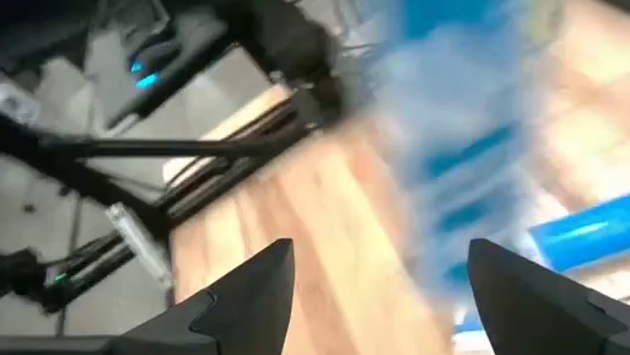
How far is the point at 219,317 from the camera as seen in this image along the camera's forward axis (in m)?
0.065

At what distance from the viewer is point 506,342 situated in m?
0.082

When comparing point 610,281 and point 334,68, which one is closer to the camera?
point 610,281

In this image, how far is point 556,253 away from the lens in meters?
0.329

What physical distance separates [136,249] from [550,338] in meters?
0.656

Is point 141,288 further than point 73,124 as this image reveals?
No

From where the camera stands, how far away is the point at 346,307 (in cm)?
45.5

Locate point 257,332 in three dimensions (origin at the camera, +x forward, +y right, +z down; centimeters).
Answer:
(7.5, -1.1, 2.9)

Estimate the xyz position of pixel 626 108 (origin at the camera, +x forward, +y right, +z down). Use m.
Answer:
(0.408, 0.341, -0.075)

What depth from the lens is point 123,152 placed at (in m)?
0.574

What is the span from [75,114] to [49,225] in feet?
3.493

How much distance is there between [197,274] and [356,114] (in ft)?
1.130

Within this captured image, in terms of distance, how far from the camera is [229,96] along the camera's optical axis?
103.89 inches

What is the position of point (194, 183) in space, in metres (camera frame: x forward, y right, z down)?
(0.711, -0.208, 0.011)

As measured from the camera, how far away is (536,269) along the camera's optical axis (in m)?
0.079

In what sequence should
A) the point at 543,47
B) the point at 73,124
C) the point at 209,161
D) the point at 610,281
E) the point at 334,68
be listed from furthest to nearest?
1. the point at 73,124
2. the point at 209,161
3. the point at 334,68
4. the point at 543,47
5. the point at 610,281

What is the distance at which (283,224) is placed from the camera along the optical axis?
57.7cm

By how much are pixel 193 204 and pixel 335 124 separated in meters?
0.275

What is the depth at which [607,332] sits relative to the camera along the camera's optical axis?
5.5cm

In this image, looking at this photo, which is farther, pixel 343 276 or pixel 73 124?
pixel 73 124

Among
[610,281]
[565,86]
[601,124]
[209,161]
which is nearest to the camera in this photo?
[610,281]

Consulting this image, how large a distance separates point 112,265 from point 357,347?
0.495 meters

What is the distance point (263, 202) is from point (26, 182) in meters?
3.632
